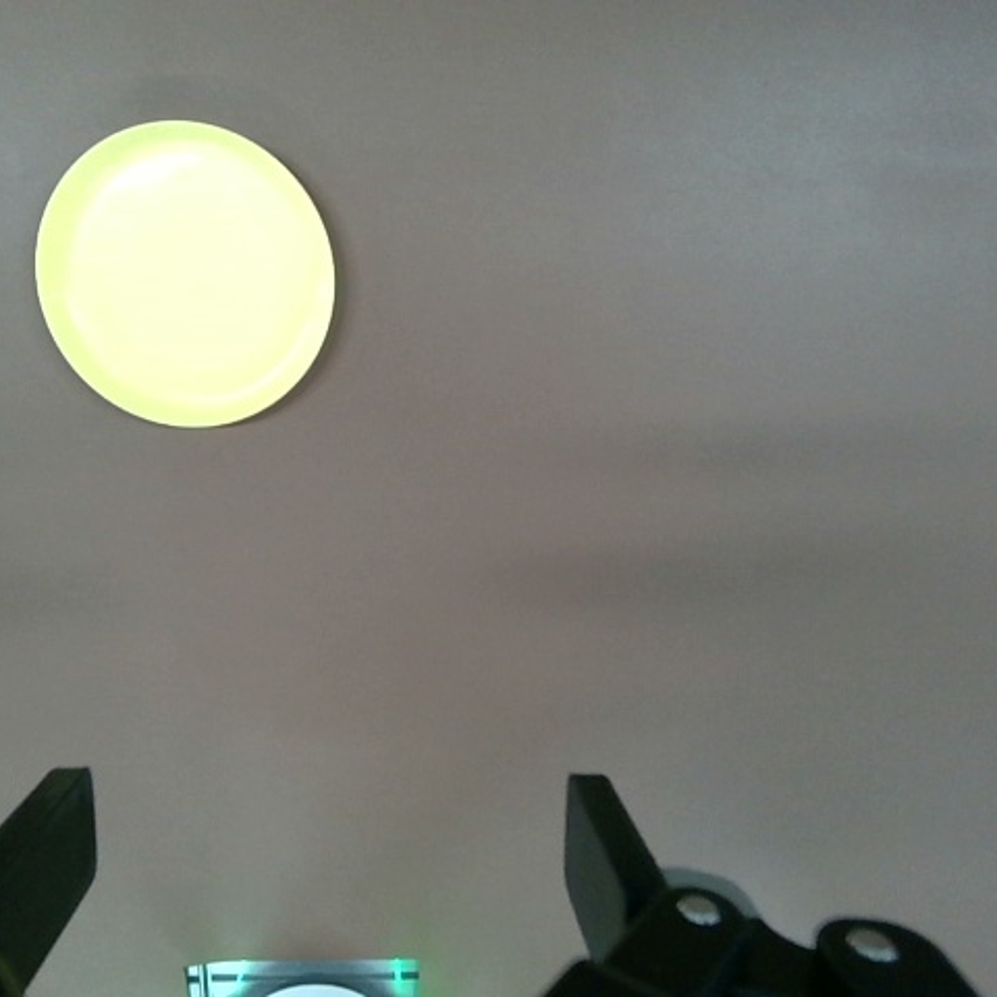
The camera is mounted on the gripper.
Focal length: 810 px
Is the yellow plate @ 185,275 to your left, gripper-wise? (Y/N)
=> Y.
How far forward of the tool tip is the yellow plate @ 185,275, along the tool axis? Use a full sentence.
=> Along the gripper's pointing direction, the yellow plate @ 185,275 lies ahead of the fingertips by 36.8 centimetres.
